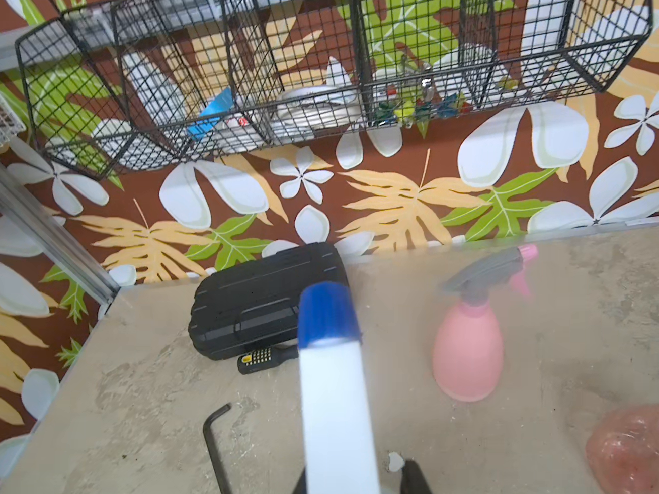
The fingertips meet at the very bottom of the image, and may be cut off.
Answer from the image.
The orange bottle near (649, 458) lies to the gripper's right.
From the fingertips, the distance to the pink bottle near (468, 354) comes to 30.5cm.
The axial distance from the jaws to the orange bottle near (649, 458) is 14.0cm.
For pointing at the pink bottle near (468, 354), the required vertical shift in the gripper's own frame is down.
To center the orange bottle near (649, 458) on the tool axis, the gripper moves 25.1cm right and 16.4cm down.
